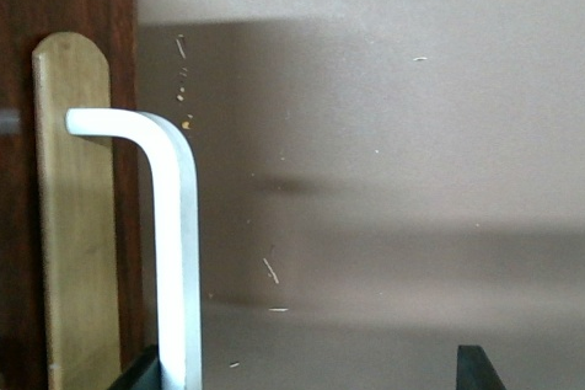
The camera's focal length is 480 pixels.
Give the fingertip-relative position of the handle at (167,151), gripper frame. Expressed in the hand's own frame, the displacement to the handle at (167,151) is 4.1cm left, 7.1cm up and 2.3cm back.
